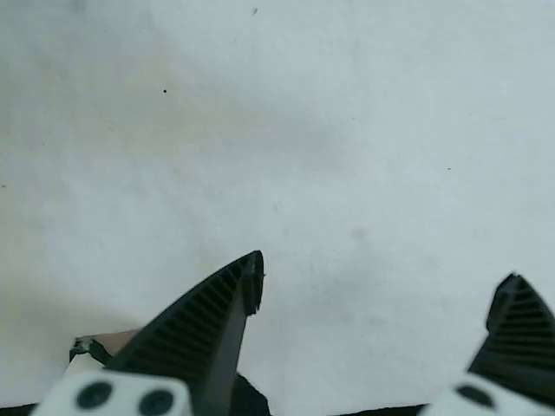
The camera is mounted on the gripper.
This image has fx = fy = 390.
Query: Is the gap between the camera and point 94,234 smaller than 40 centimeters?
Result: Yep.
Query: depth from camera for point 148,292
(in cm)
Result: 22.4 centimeters.
Query: What's the depth to point 368,322 in cm?
Result: 22.2 centimeters.
Query: Estimate how far point 114,129 lies from point 225,315 in the physical scene. (in cm)
Result: 11.9 centimeters.
